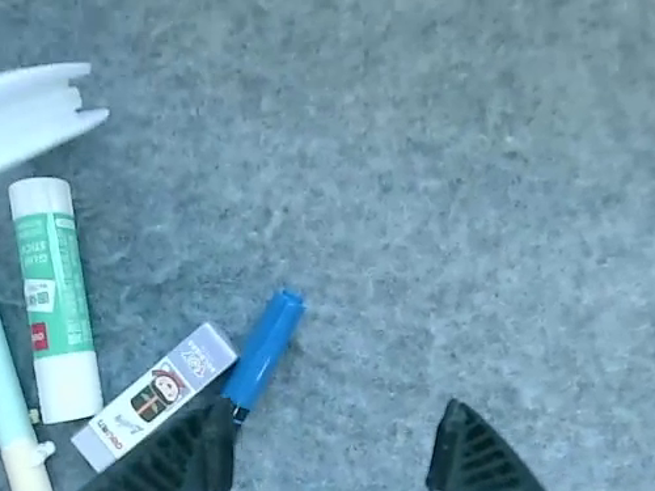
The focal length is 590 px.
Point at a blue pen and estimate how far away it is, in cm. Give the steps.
Pixel: (265, 347)
Edges: (243, 345), (276, 363)
Apparent size = sqrt((276 - 243)^2 + (363 - 345)^2) = 38 px
Actual size ≈ 1.2 cm
Depth = focal length * actual size / apparent size = 590 * 1.2 / 38 = 18.6 cm
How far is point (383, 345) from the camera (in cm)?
19.6
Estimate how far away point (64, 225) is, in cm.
19.9
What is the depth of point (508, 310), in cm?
19.2
